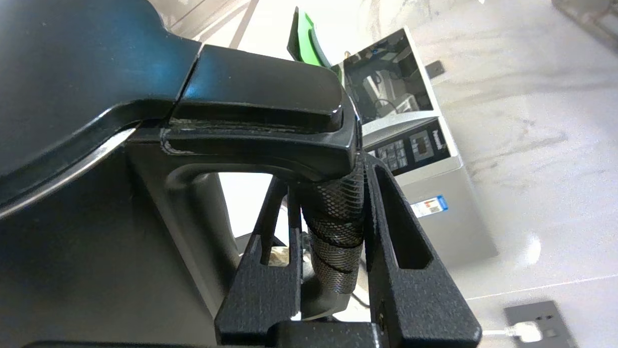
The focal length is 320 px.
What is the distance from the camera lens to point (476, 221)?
626 mm

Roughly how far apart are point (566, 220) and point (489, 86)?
435mm

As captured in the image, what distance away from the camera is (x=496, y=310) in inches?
27.19

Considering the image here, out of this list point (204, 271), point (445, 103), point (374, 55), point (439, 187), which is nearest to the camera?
point (204, 271)

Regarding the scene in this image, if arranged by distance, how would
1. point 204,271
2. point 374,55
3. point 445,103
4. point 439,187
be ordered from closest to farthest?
1. point 204,271
2. point 439,187
3. point 374,55
4. point 445,103

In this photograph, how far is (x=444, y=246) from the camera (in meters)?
0.693

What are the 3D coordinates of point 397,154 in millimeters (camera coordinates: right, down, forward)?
(156, -34, 577)

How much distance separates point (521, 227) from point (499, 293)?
0.510ft

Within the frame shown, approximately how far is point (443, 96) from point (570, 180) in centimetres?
42.7

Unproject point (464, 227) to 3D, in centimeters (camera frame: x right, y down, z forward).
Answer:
(30.6, 10.4, 64.0)

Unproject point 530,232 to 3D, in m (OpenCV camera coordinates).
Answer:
(0.485, 0.128, 0.710)

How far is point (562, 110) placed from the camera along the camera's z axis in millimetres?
784

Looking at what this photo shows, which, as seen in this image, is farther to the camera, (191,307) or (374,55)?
(374,55)

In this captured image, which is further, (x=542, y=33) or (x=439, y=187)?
(x=542, y=33)

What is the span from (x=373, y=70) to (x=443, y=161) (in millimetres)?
301

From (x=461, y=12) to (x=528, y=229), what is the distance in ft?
2.594

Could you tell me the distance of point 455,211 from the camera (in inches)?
23.84

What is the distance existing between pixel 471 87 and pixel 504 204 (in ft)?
1.289

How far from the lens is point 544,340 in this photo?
632 millimetres

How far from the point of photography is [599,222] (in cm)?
65.6

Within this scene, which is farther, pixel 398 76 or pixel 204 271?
pixel 398 76

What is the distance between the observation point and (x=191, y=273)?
111 mm

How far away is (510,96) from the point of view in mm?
886
